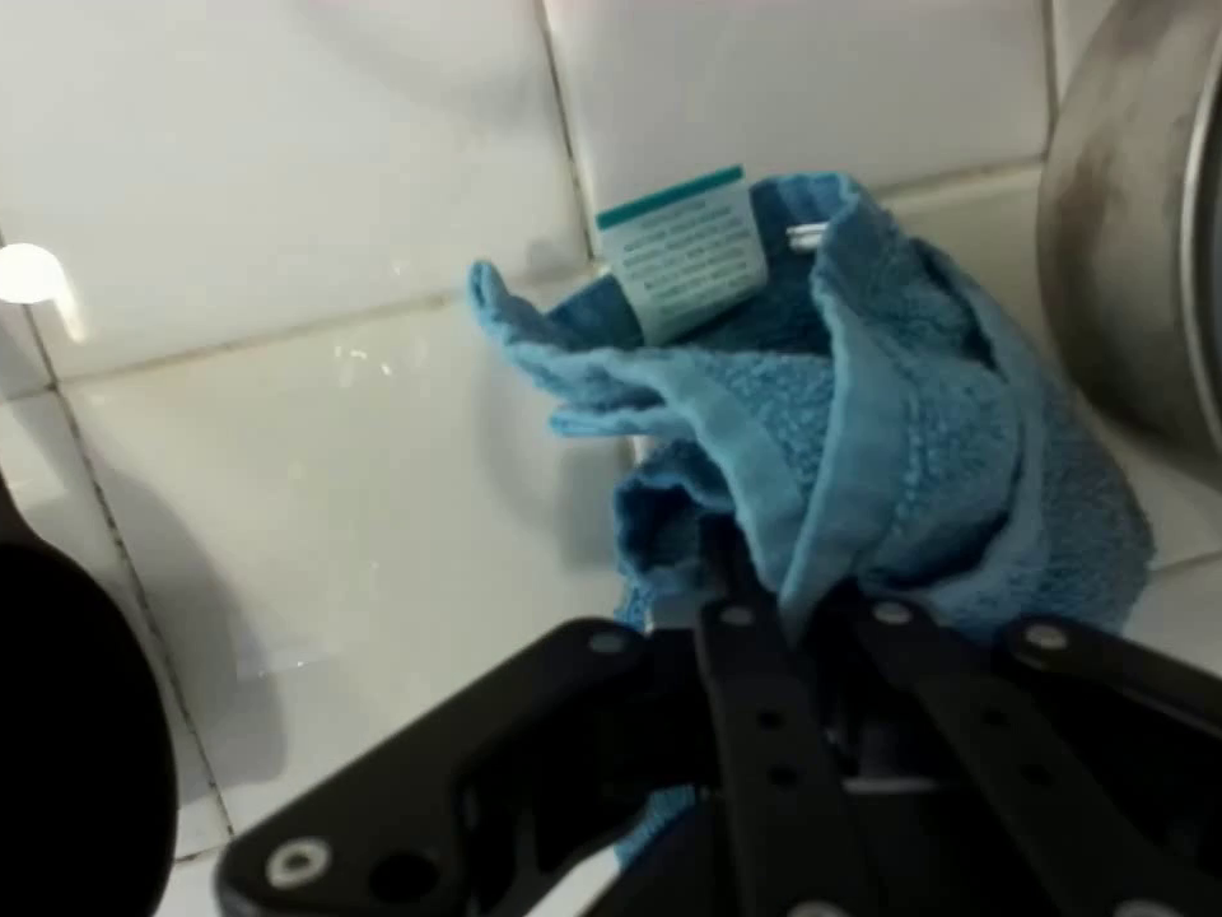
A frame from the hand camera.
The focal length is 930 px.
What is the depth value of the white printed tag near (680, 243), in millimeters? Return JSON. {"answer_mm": 180}
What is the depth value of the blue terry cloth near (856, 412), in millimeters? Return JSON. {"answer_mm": 137}
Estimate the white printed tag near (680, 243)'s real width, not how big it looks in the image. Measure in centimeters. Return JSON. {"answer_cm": 2.8}
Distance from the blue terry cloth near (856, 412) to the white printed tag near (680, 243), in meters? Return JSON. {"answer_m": 0.060}
